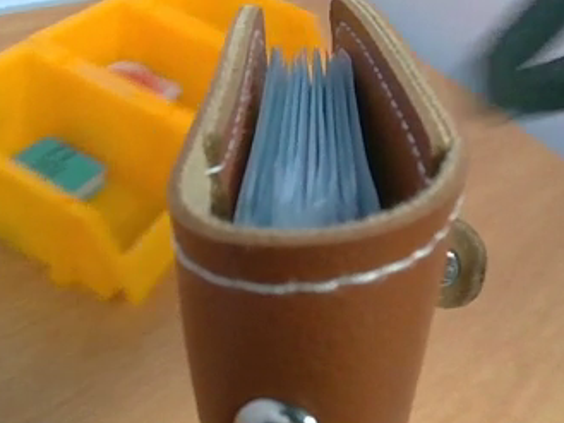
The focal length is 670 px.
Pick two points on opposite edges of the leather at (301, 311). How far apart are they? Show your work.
Actual size ≈ 1.9 cm
Edge pixels: (178, 285), (425, 338)
Apparent size = √((425 - 178)² + (338 - 285)²) = 253 px
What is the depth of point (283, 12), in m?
0.642
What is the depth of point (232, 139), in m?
0.061
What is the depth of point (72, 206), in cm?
38.2
